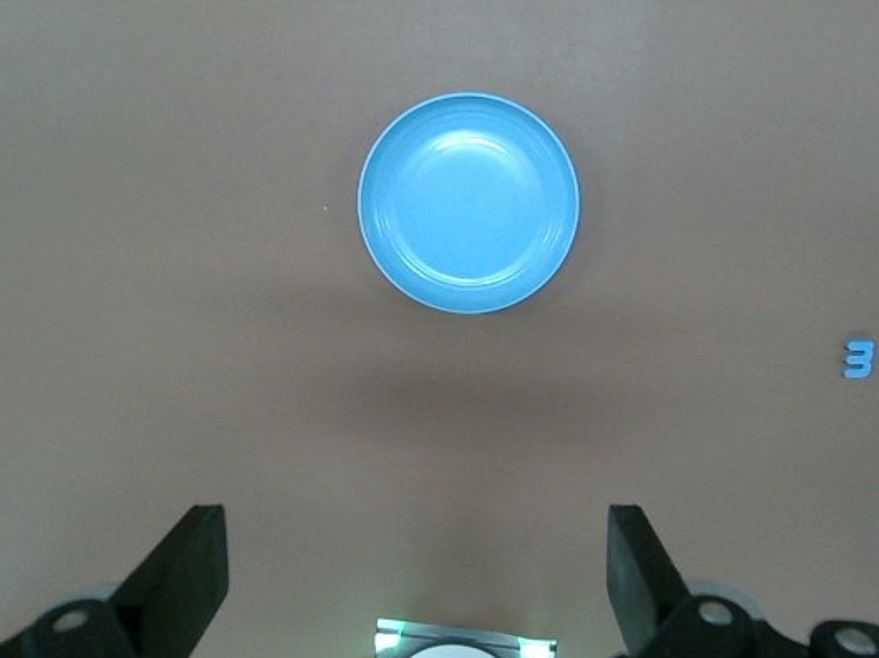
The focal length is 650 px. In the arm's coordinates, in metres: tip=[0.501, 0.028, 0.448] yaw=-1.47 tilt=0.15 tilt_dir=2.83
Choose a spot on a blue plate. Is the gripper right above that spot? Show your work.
Blue plate: pixel (468, 202)
Where the gripper would land: (478, 231)
Offset right in the image: about -0.008 m
Offset up in the image: about 0.026 m
Image right, in the arm's axes = (cos(yaw), sin(yaw)) = (cos(-1.47), sin(-1.47)) = (0.101, -0.995)
Image up, in the arm's axes = (-sin(yaw), cos(yaw)) = (0.995, 0.101)
Move = offset right * image right + offset up * image up = -0.008 * (0.101, -0.995) + 0.026 * (0.995, 0.101) = (0.025, 0.011) m
Target = tip + move = (0.501, 0.028) + (0.025, 0.011) = (0.526, 0.039) m
Length of the move = sqrt(0.025^2 + 0.011^2) = 0.027 m
Lined up (within 0.02 m)? 0.027 >= 0.02, so no
